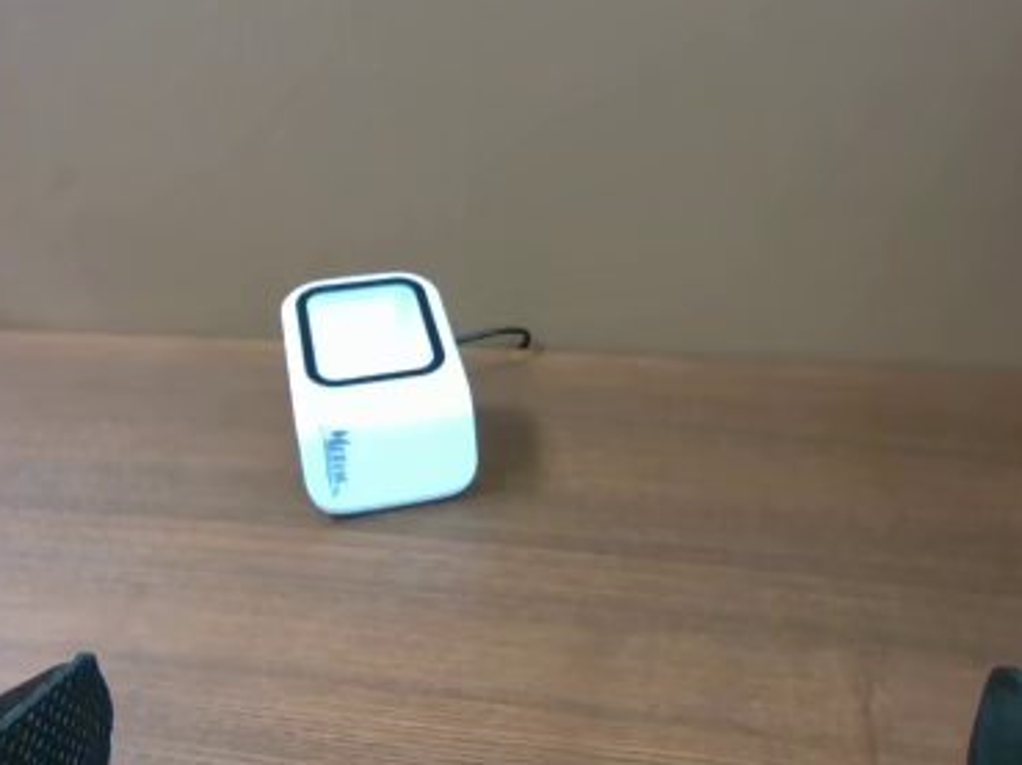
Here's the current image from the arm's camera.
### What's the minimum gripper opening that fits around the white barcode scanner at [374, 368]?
Probably around 0.085 metres.

